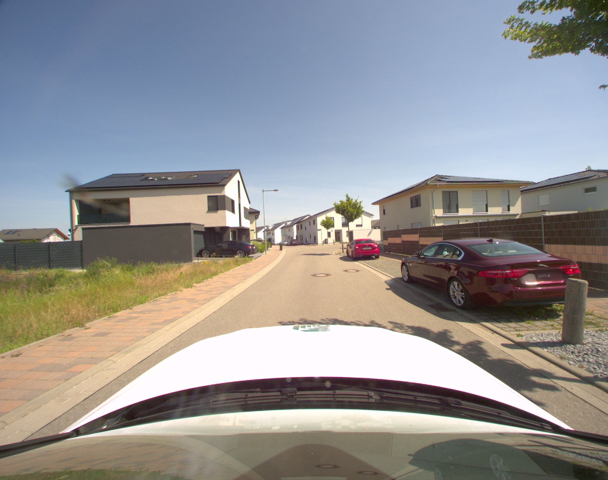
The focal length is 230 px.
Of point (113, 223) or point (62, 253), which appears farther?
point (113, 223)

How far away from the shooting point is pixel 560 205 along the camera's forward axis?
1011 inches

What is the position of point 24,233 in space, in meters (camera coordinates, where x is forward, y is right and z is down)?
(64.72, -80.58, -1.50)

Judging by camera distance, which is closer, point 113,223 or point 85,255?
point 85,255

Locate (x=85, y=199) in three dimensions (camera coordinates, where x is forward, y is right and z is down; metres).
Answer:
(20.00, -19.61, -3.40)

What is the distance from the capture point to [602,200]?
883 inches

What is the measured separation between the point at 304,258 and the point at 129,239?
13726 mm

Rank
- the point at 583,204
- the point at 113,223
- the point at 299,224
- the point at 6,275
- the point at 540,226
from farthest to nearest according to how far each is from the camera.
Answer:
the point at 299,224, the point at 583,204, the point at 113,223, the point at 6,275, the point at 540,226

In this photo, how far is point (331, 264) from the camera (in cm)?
1318

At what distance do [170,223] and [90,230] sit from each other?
5.35 meters

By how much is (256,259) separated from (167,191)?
10.8 metres

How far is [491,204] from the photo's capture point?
863 inches

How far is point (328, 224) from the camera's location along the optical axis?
3991 cm

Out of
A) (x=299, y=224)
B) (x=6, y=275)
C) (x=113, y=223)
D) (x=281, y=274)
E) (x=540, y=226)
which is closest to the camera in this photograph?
(x=540, y=226)

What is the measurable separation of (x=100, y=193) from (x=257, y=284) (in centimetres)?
2113

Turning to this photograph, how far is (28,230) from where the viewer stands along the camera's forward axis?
6654 centimetres

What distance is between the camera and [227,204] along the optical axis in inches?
823

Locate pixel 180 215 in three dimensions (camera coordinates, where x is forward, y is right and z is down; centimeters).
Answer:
(2027, -1139, -208)

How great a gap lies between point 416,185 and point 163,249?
24516 mm

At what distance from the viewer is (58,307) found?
468 cm

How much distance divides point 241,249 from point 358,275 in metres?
12.0

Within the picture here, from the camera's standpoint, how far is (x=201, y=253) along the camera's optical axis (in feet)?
60.4

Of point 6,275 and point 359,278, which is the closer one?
point 359,278
